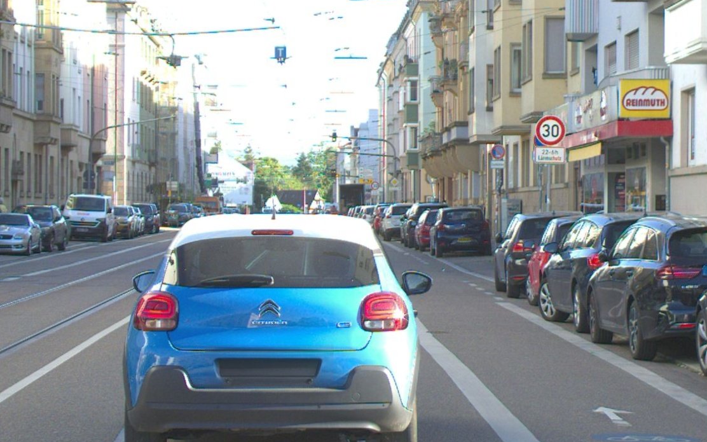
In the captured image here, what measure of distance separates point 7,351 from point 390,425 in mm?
11725

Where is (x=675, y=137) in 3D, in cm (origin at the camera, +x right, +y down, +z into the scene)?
(720, -185, 4864)

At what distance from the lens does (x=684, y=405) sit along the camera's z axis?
17520mm

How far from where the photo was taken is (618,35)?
57.3m

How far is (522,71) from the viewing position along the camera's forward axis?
74923mm

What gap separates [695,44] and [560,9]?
2410 centimetres

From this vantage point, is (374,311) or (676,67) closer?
(374,311)

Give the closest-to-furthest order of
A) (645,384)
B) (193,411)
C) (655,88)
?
(193,411) → (645,384) → (655,88)

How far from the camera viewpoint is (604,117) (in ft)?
169

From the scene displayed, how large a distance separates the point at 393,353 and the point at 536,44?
63885mm

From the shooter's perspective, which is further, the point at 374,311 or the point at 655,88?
the point at 655,88

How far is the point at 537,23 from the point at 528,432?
6067 centimetres

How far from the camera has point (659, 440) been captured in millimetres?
14768

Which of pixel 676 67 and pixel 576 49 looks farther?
pixel 576 49

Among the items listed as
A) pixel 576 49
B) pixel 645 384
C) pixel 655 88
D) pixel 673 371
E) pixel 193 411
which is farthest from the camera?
pixel 576 49

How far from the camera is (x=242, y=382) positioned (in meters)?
11.7

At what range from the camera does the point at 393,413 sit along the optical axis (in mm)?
11717

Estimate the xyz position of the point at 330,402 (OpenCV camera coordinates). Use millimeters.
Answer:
(-122, 966, 11670)

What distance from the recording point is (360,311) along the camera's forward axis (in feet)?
38.6

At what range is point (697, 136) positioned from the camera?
45.0 metres

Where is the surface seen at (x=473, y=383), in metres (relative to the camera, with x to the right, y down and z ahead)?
(1.05, 1.41, 18.98)

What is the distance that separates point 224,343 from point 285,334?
0.32 m

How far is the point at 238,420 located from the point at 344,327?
75 cm
